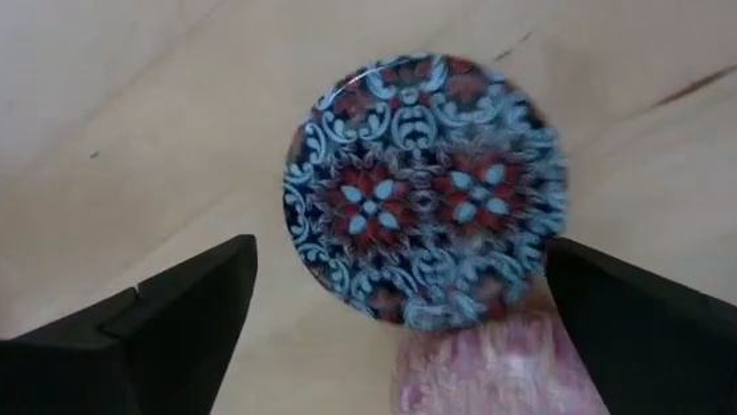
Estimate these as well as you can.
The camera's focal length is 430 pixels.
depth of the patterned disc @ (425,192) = 9.2 cm
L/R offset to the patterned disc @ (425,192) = 0.4 cm to the right
